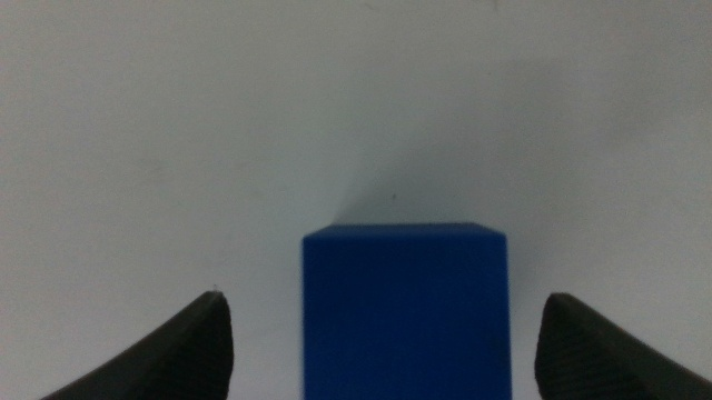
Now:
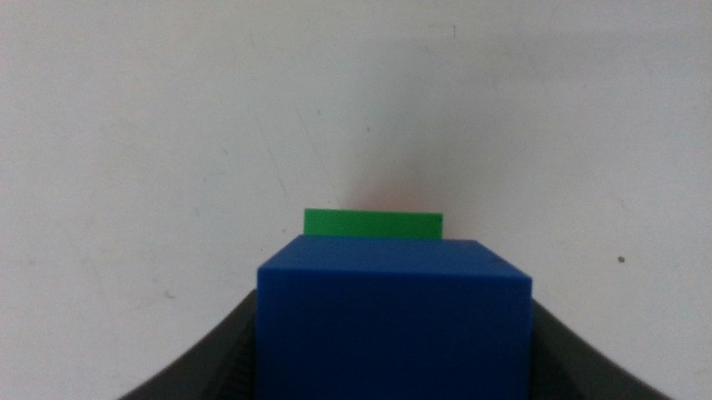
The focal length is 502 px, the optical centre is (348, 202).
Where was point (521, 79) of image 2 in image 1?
out of view
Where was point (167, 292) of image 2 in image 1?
out of view
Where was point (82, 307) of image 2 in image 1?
out of view
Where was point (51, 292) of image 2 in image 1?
out of view
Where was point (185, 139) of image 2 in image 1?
out of view
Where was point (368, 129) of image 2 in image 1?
out of view
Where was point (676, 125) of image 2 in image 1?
out of view
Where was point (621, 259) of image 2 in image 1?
out of view
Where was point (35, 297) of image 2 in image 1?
out of view
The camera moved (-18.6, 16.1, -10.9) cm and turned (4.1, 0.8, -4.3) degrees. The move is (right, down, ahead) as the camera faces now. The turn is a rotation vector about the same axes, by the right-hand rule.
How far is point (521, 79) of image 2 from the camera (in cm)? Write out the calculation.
Same point in image 1: out of view, so can't triangulate
Estimated depth ≈ 27.7 cm
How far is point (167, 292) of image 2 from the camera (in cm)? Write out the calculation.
Same point in image 1: out of view, so can't triangulate
Estimated depth ≈ 27.3 cm
